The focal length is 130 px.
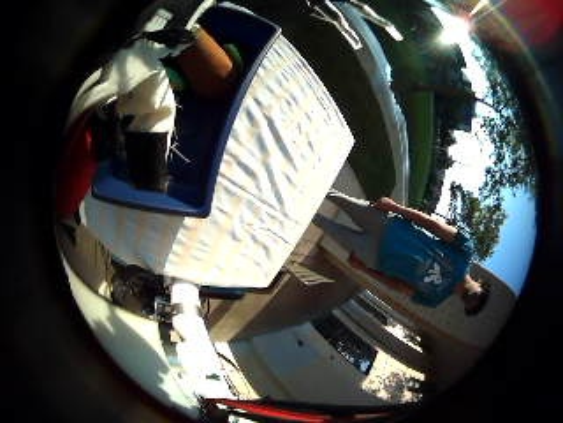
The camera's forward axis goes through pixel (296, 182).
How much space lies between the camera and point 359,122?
1.616 m

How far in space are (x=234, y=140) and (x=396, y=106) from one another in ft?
12.791

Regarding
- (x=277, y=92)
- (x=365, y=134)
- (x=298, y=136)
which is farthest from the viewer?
(x=365, y=134)

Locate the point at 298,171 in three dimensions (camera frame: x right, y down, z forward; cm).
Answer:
(1.4, -7.1, 39.4)

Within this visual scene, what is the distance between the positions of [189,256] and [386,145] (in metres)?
3.253

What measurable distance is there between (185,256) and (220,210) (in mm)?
165

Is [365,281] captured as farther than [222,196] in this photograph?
Yes

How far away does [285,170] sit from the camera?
36.6 centimetres

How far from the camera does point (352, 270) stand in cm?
156.1

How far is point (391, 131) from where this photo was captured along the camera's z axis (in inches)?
91.74

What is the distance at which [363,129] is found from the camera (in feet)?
5.599

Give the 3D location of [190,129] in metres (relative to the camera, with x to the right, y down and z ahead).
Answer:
(-0.202, -0.130, 0.200)

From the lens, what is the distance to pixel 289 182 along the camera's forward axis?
0.387 m

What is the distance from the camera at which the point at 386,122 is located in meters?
2.091

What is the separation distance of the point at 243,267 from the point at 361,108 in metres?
2.215

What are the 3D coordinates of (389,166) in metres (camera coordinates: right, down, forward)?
(2.323, -0.701, 2.717)

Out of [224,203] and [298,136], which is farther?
[298,136]

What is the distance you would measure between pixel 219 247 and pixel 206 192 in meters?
0.206

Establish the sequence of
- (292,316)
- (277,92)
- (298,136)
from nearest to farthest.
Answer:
1. (277,92)
2. (298,136)
3. (292,316)

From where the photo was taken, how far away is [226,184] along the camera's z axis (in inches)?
11.20

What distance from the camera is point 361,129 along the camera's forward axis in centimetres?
168.1

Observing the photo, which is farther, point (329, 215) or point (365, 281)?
point (329, 215)

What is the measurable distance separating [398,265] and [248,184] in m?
0.893
